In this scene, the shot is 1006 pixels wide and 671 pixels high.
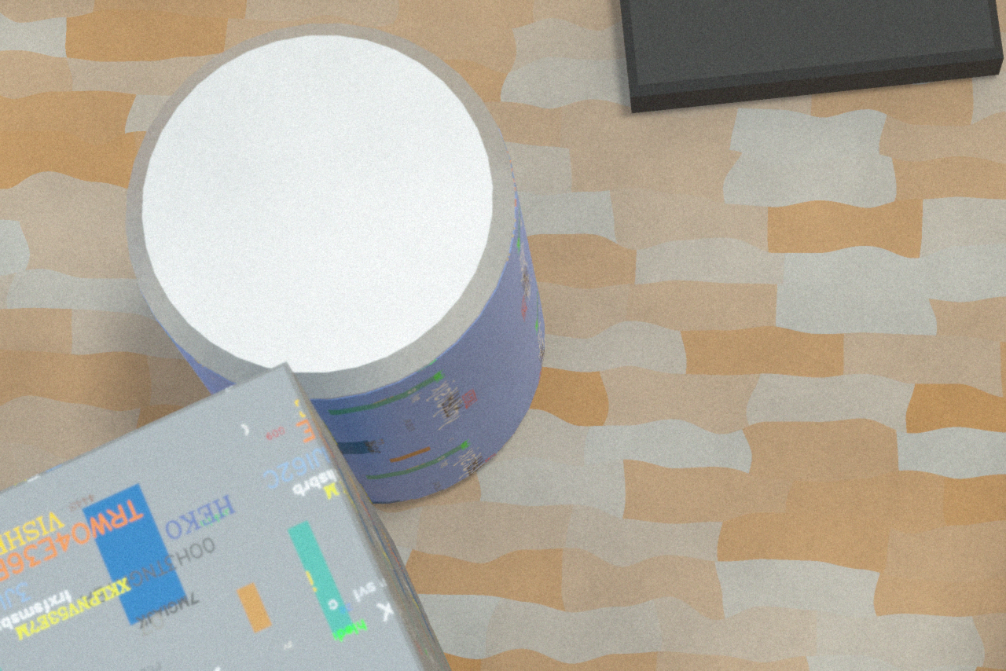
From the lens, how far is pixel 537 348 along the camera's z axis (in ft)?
1.986

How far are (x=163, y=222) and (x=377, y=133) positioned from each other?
4.3cm

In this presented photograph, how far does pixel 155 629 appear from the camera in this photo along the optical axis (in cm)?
44.9

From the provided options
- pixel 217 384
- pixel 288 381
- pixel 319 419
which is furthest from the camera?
pixel 217 384

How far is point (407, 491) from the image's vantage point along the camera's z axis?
0.608 m

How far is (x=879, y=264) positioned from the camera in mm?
629

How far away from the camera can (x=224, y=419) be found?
457 millimetres

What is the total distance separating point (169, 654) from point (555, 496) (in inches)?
7.28

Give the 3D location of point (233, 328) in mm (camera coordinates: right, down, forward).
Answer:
(-50, -1, 520)

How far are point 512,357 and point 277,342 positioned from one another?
0.069m

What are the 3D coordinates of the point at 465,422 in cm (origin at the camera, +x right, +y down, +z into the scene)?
(-0.8, 1.8, 57.6)

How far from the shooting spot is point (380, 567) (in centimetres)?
45.6

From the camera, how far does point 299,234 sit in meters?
0.524

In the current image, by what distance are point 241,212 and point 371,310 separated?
0.031m

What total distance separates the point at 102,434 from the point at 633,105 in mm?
141

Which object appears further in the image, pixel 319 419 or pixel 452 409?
pixel 452 409

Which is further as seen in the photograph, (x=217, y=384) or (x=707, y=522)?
(x=707, y=522)

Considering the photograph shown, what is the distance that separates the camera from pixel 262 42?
0.535m

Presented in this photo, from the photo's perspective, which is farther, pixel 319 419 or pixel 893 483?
pixel 893 483

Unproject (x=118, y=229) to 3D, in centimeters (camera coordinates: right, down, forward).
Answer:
(-8.8, -2.4, 64.3)

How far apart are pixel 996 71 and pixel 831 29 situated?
0.039 metres

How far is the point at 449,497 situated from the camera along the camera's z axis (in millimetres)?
622

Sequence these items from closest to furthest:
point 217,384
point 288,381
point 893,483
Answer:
point 288,381, point 217,384, point 893,483
